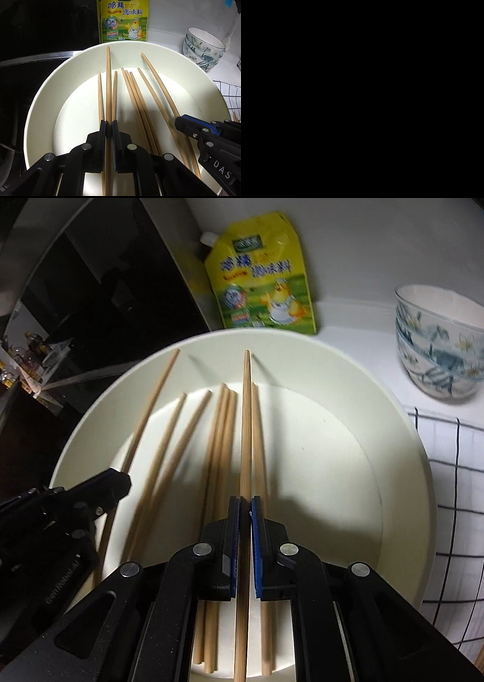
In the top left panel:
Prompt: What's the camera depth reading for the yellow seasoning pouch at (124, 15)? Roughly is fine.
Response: Seen from the camera, the yellow seasoning pouch at (124, 15) lies at a depth of 250 mm.

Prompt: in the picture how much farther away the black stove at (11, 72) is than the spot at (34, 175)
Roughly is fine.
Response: Subtracting the depth of the spot at (34, 175) from that of the black stove at (11, 72) gives 196 mm.

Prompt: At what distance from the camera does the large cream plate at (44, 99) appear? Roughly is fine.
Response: The range from the camera to the large cream plate at (44, 99) is 134 mm.

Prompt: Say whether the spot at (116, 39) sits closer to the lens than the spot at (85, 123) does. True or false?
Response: False.

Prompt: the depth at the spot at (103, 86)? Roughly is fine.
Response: The spot at (103, 86) sits 204 mm from the camera.

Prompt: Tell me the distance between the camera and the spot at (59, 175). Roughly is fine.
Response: The depth of the spot at (59, 175) is 59 mm.

